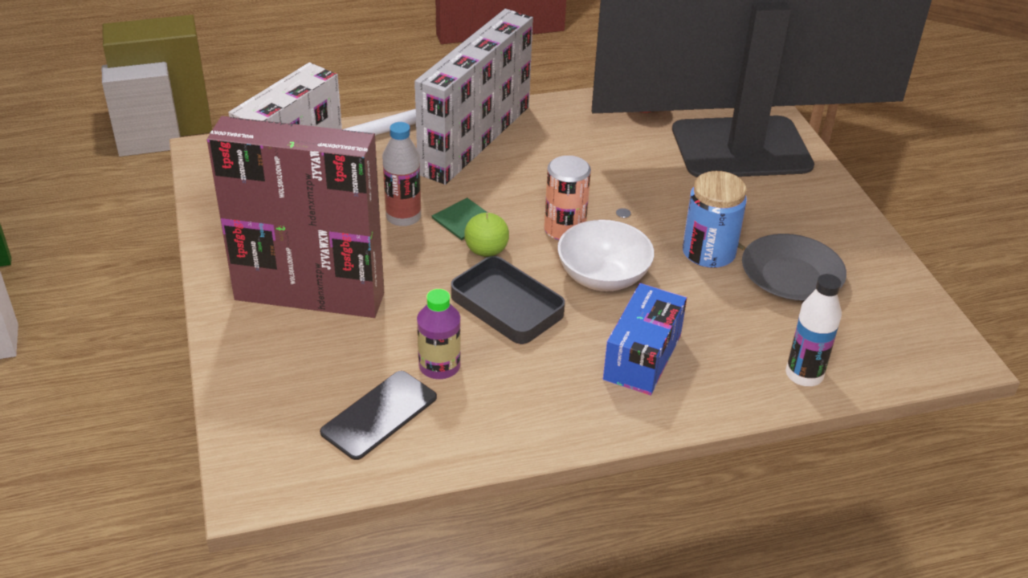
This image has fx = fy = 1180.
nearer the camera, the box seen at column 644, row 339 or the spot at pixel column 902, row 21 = The box seen at column 644, row 339.
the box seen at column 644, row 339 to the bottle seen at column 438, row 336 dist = 1 foot.
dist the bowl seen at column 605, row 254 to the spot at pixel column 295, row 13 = 9 feet.
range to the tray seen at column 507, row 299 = 6 feet.
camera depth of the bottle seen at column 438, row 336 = 5 feet.
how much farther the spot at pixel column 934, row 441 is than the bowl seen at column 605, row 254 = 3 feet.
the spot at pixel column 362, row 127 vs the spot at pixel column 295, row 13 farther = The spot at pixel column 295, row 13.
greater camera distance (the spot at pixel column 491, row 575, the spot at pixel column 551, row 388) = The spot at pixel column 491, row 575.
